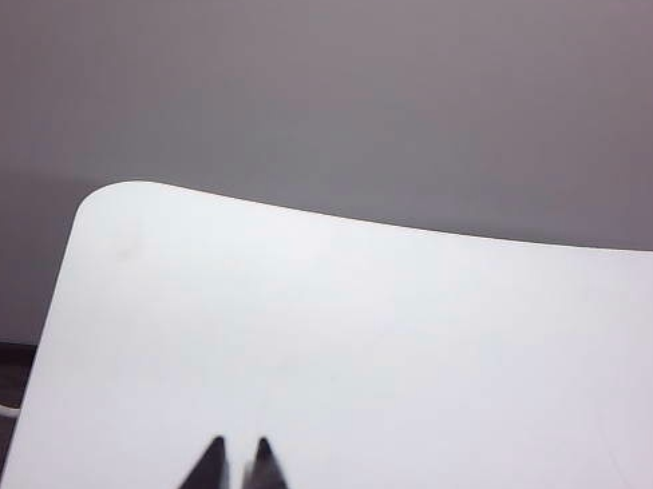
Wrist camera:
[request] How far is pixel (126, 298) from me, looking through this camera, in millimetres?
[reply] 375 mm
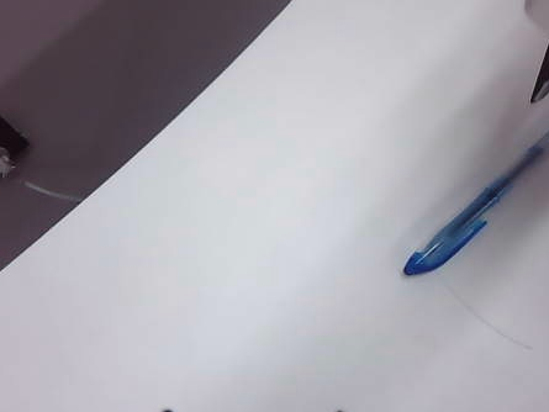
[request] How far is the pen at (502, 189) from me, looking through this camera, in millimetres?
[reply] 311 mm
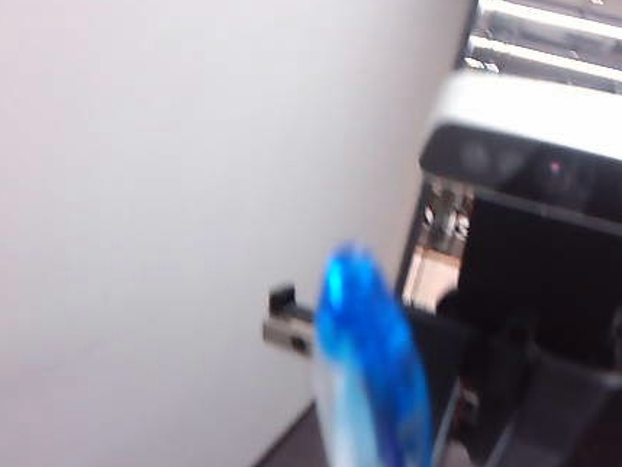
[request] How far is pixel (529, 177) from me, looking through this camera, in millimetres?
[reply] 177 mm
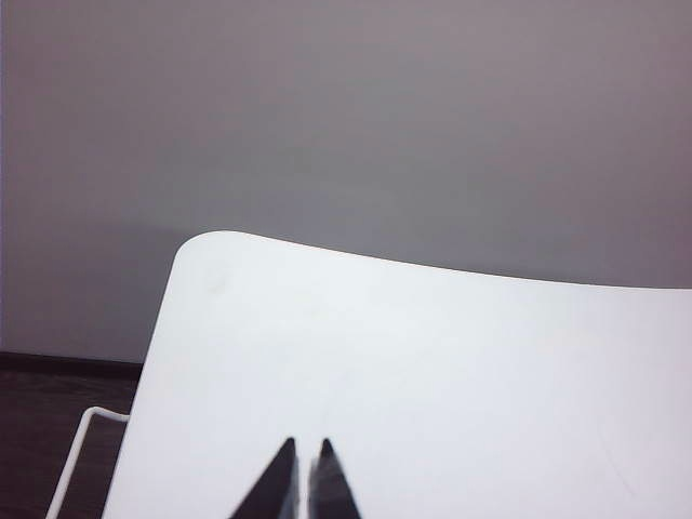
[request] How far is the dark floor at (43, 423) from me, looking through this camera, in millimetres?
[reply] 926 mm
